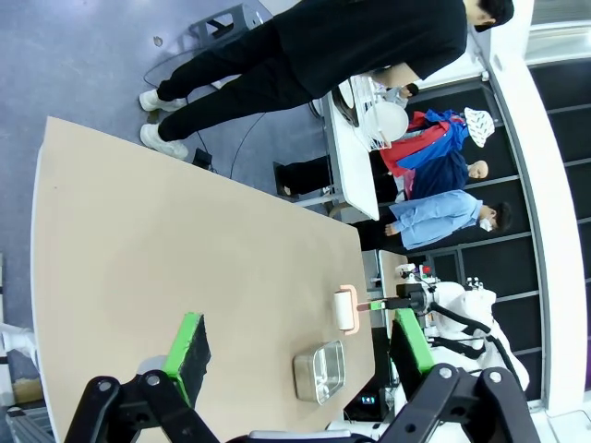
- Checking: how far is the spot at (524, 313) from the table at (185, 249)? Give it in centimeters. Number only.
= 509.1
- Checking: how far is the spot at (112, 355) from the spot at (235, 343)? Give it in centimeters. Number only.
= 23.7
- Checking: how far is the spot at (455, 119) from the spot at (438, 144)? Give it in centimeters. Number only.
= 28.7
- Checking: how far is the spot at (126, 202) from the spot at (295, 423)? Give it in centimeters. Number only.
= 56.5
- Which one's further back, the table at (185, 249) or the spot at (295, 423)?
= spot at (295, 423)
